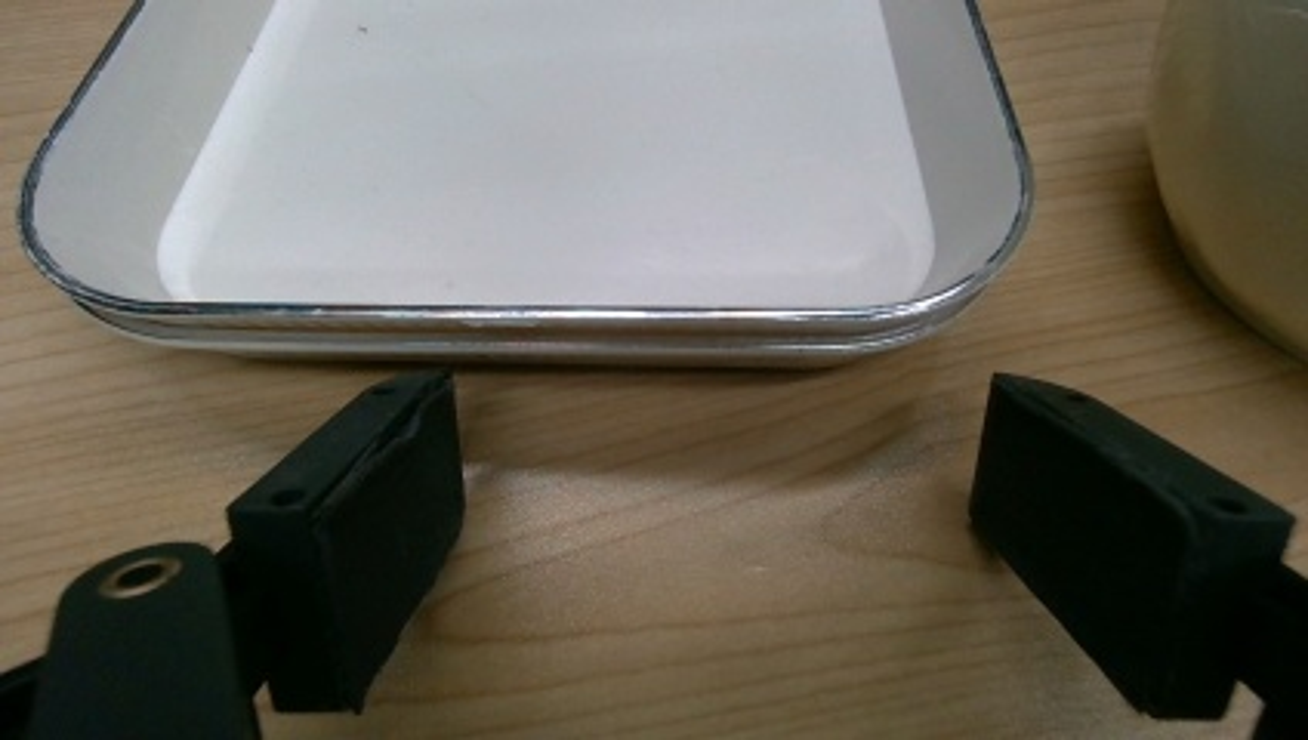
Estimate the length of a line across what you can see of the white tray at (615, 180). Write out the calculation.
True size ≈ 15.1 cm
Edge pixels: (29, 181), (1028, 181)
Size in pixels = 1028 − 29 = 999 px
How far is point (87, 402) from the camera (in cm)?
11.2
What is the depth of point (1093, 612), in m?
0.07
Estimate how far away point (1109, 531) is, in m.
0.07
